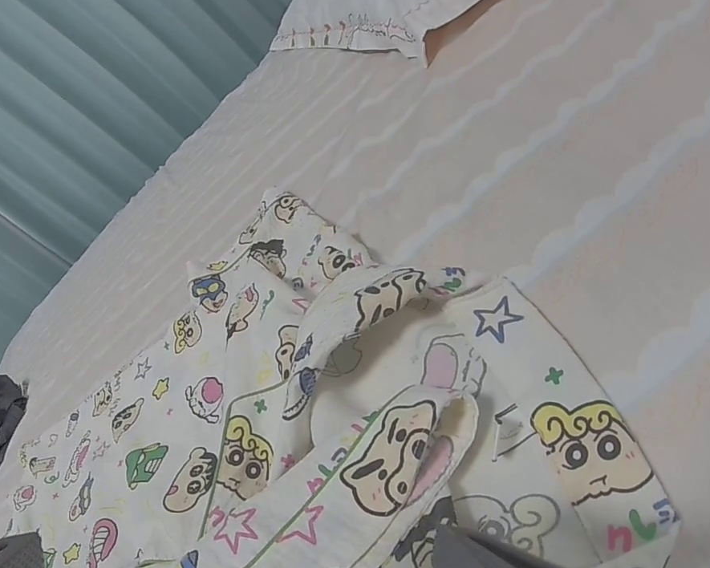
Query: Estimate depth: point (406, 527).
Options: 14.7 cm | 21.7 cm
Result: 14.7 cm
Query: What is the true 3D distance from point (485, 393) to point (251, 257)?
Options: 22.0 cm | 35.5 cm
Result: 22.0 cm
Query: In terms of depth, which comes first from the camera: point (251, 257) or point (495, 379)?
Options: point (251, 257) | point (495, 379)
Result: point (495, 379)
